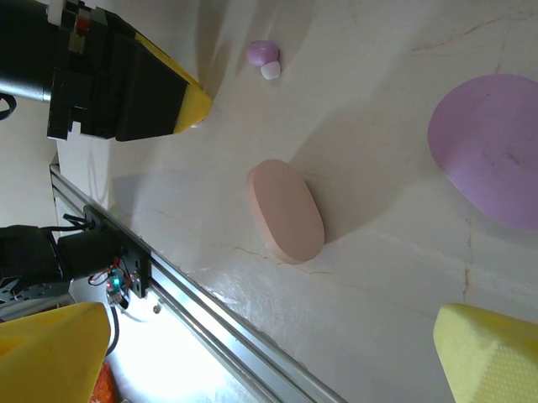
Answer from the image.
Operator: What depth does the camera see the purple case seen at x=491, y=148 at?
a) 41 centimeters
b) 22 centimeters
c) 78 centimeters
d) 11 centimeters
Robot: d) 11 centimeters
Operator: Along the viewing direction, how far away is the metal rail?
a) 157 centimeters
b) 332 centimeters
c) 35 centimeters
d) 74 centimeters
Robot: c) 35 centimeters
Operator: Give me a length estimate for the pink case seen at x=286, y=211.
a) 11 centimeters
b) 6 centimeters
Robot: b) 6 centimeters
